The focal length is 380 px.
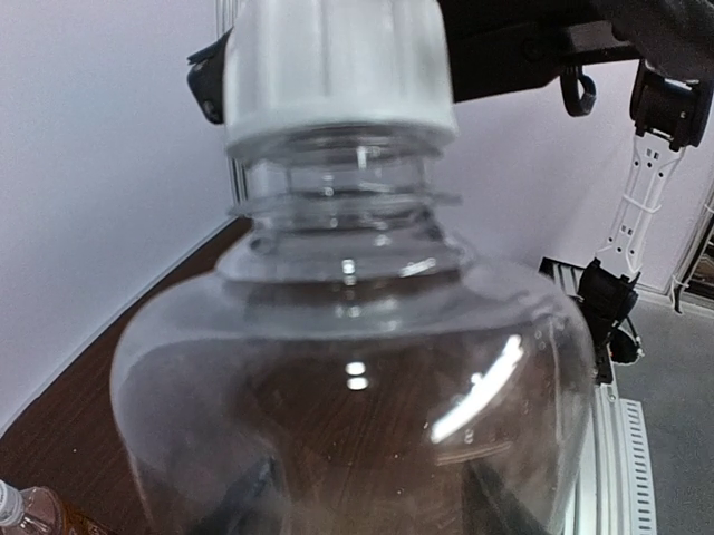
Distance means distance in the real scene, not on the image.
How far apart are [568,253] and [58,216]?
915 millimetres

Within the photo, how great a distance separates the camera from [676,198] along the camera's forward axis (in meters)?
0.53

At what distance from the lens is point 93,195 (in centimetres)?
47.6

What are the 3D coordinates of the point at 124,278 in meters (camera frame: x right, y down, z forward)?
(-0.432, -0.001, 0.575)

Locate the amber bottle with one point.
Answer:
[28,514]

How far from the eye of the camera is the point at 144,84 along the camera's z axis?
0.51 meters

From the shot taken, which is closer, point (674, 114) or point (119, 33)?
point (674, 114)

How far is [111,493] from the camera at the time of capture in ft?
1.02

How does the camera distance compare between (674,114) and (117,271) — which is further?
(117,271)

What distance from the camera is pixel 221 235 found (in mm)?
772

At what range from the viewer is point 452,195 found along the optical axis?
0.69 meters

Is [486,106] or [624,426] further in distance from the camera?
[486,106]

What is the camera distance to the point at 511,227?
0.70 m

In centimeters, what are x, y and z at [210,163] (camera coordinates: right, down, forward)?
(-33.8, -25.0, 73.9)

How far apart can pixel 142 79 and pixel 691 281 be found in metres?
1.21

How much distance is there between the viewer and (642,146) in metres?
0.34

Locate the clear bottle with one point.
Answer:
(346,378)

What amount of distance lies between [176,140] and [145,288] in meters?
0.29

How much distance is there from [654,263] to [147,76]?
1.03 metres
